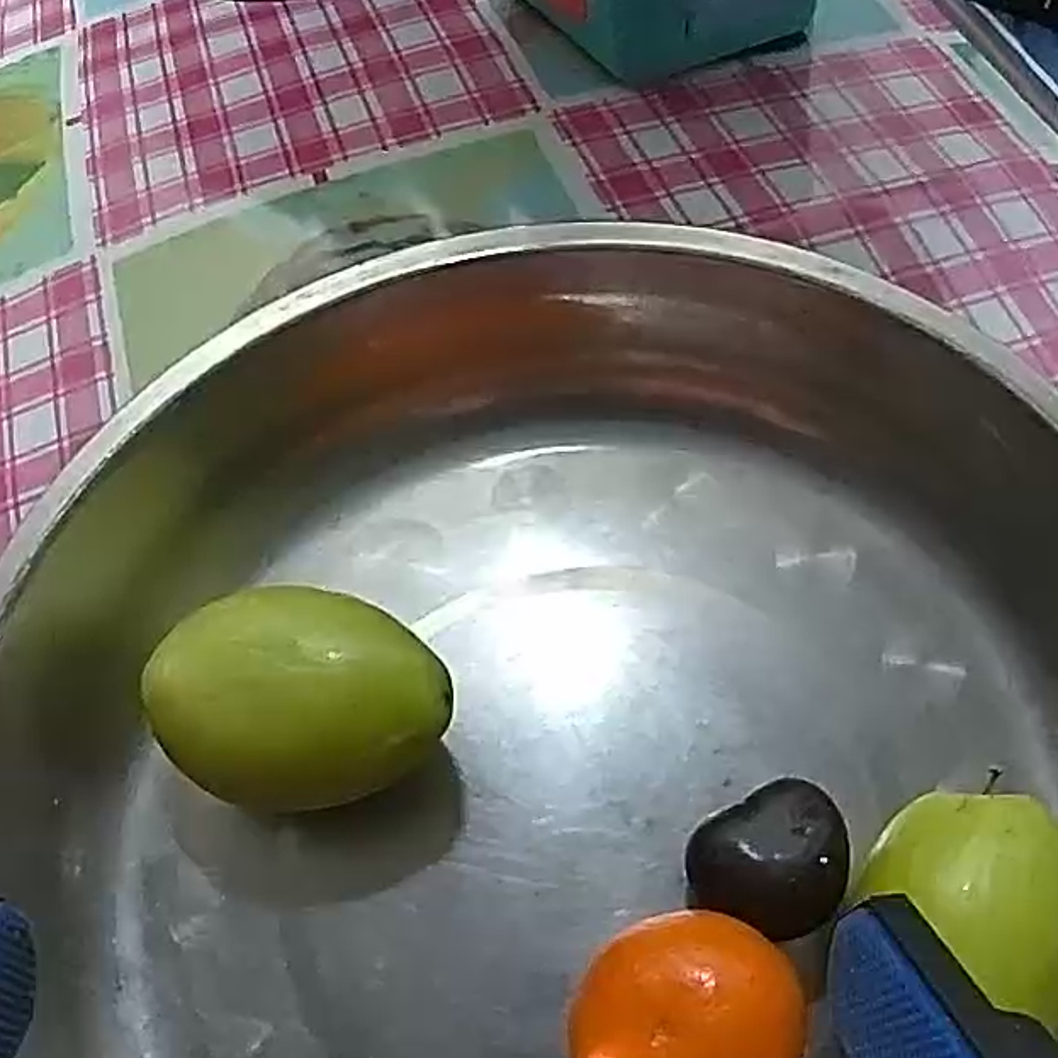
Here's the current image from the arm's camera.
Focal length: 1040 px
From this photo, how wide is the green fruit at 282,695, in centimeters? 4.8 centimeters.
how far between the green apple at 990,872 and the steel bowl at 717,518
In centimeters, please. 9.0 centimeters.
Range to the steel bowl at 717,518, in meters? 0.197 meters.
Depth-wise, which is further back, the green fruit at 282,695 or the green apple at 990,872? The green fruit.
